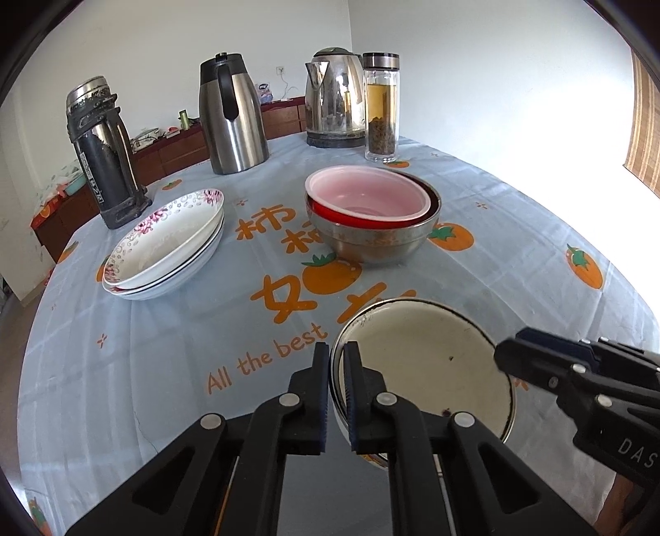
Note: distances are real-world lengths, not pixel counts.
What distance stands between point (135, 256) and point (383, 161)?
0.441 meters

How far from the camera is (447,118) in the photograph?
4.754 feet

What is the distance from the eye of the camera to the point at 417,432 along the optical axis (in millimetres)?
61

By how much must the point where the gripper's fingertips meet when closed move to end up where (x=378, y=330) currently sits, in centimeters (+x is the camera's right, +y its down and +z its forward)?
(2.7, -0.8, 1.2)

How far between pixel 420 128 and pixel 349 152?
69.71 inches

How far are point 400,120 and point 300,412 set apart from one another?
8.052ft

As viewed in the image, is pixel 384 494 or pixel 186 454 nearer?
pixel 186 454

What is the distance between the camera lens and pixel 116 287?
0.186 metres

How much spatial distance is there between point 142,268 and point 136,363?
143 mm

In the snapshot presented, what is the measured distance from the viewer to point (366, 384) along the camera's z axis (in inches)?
3.47

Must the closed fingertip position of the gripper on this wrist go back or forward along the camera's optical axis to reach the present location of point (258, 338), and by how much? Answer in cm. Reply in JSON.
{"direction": "forward", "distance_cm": 6.4}

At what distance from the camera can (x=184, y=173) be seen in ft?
1.699

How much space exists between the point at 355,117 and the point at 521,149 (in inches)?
51.18

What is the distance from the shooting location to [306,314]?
0.208m

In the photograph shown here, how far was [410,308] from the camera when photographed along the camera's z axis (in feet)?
0.485

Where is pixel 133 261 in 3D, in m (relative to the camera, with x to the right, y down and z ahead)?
(-0.260, -0.030, 0.255)

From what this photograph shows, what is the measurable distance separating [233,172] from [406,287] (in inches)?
16.59

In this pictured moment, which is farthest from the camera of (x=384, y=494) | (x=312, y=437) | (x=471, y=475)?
(x=384, y=494)

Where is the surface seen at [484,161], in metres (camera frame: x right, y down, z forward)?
(1.036, -0.838, 1.353)

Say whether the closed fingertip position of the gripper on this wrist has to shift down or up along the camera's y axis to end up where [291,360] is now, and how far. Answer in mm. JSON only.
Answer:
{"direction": "down", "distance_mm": 22}

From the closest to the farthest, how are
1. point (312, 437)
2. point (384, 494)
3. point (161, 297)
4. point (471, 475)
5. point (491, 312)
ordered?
point (471, 475) → point (312, 437) → point (384, 494) → point (491, 312) → point (161, 297)

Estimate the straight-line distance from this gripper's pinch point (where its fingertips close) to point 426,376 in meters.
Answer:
0.060

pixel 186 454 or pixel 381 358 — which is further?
pixel 381 358

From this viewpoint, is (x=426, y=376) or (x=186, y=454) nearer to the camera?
(x=186, y=454)

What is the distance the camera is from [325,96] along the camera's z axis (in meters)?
0.445

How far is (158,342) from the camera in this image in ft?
0.634

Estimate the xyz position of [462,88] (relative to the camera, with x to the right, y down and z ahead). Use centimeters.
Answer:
(89.0, -134.3, 118.3)
